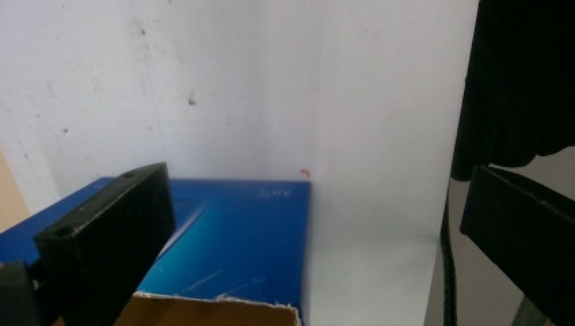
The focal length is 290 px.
Q: From point (x=98, y=151), how far is the box at (x=231, y=238)? [centimetres]
A: 21.1 centimeters
Q: Answer this for the image: point (x=258, y=40) closer to the camera than the box at (x=231, y=238)? Return a boolean.
A: False
Q: Is point (x=461, y=178) in front of point (x=366, y=44), as seen from the camera? Return a boolean.
A: False
Q: Range to point (x=33, y=91)? [centimetres]
A: 30.9 centimeters
